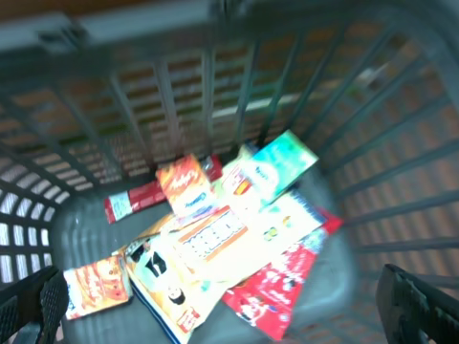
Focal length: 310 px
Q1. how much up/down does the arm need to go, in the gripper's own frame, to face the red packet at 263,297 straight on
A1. down: 0.219m

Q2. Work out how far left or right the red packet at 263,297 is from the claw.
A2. right: 0.049m

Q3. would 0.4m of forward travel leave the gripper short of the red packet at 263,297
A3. no

